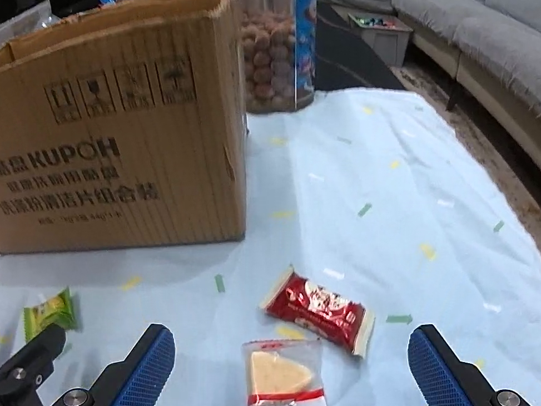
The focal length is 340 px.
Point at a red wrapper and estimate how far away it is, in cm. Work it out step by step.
Position in the image: (318, 310)
Opposite edges: (274, 290), (368, 334)
Apparent size = √((368 - 274)² + (334 - 290)²) = 104 px
Actual size ≈ 5.8 cm
Depth = focal length · actual size / apparent size = 340 · 5.8 / 104 = 19.0 cm
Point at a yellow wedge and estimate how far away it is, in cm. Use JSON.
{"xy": [283, 386], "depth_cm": 15.8}
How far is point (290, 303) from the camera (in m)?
0.184
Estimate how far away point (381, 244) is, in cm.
22.9
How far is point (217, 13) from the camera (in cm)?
12.6
